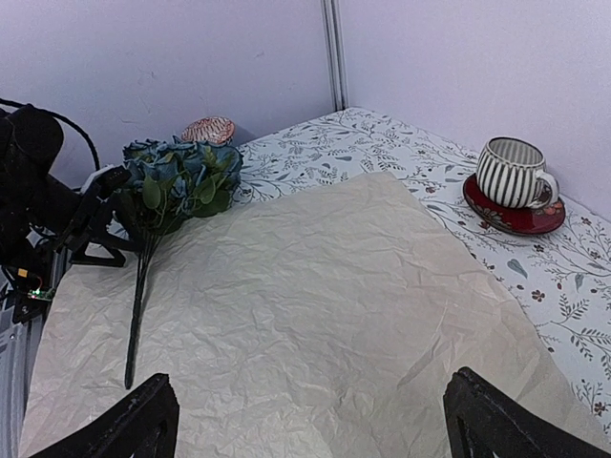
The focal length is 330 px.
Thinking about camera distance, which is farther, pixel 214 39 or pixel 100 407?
pixel 214 39

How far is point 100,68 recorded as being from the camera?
50.0 centimetres

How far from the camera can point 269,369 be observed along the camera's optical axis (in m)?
0.27

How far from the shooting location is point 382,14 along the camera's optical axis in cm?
57.2

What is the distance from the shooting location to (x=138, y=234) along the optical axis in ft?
1.22

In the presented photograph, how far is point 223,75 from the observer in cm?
65.0

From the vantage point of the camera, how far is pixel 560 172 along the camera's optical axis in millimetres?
403

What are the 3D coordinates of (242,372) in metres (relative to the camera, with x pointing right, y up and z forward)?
(-0.059, -0.132, 0.272)

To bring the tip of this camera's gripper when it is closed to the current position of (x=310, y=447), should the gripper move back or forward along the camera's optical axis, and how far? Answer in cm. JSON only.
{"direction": "forward", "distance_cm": 11.6}

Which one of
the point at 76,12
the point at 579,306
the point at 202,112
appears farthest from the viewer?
the point at 202,112

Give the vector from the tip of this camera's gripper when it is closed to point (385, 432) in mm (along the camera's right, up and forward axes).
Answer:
(59, -106, 119)

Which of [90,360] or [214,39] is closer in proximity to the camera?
[90,360]

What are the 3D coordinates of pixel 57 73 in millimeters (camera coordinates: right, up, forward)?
(-485, 299, 455)

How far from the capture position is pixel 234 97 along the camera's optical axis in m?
0.69

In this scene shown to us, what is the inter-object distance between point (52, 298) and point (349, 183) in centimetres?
48.9

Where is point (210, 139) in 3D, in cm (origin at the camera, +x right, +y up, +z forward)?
(-20.4, 18.5, 65.1)

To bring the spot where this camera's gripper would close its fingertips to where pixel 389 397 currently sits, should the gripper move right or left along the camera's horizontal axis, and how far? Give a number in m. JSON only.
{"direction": "right", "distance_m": 0.067}

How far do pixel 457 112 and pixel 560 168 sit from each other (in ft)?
0.72

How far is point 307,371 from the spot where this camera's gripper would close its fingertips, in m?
0.19

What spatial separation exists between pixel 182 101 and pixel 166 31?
0.527 ft

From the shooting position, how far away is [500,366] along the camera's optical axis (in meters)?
0.24

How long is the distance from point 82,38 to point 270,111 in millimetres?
466

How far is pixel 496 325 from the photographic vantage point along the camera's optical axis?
263 mm

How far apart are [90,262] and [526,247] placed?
21.93 inches

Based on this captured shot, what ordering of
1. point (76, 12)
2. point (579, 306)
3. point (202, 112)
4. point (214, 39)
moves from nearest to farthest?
1. point (579, 306)
2. point (76, 12)
3. point (214, 39)
4. point (202, 112)

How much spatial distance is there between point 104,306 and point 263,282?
0.21 meters

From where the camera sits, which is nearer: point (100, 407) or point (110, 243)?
point (100, 407)
